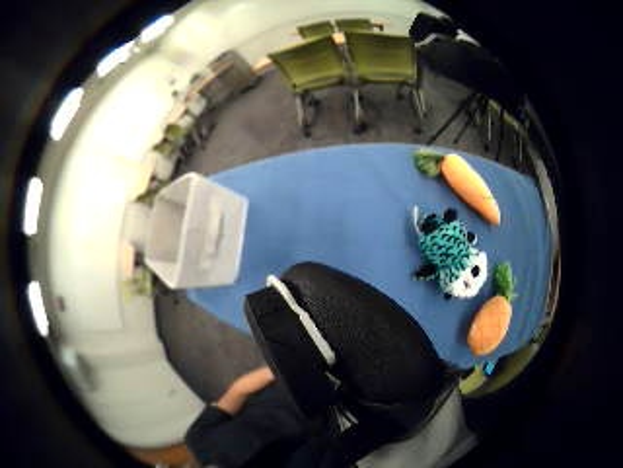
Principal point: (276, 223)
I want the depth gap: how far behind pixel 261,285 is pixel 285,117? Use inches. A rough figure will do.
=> 48
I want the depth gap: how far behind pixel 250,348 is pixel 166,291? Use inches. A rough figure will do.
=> 28
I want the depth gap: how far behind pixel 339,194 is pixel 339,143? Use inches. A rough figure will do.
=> 33
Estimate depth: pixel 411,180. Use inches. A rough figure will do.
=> 9
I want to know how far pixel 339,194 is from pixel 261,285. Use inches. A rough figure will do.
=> 10
